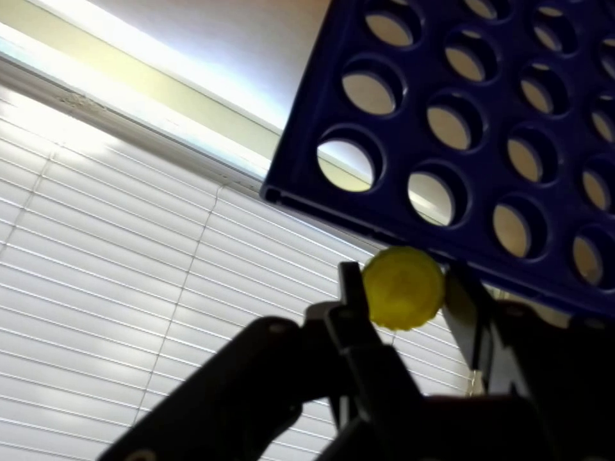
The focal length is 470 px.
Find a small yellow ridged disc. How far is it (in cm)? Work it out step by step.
Position in the image: (401, 273)
Edges: (396, 247), (413, 328)
Apparent span = sqrt((413 - 396)^2 + (328 - 247)^2) = 83 px
True span ≈ 2.6 cm
Depth = focal length * true span / apparent span = 470 * 2.6 / 83 = 14.7 cm
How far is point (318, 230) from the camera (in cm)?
68.6
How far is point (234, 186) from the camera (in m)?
0.63
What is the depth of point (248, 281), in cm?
62.7
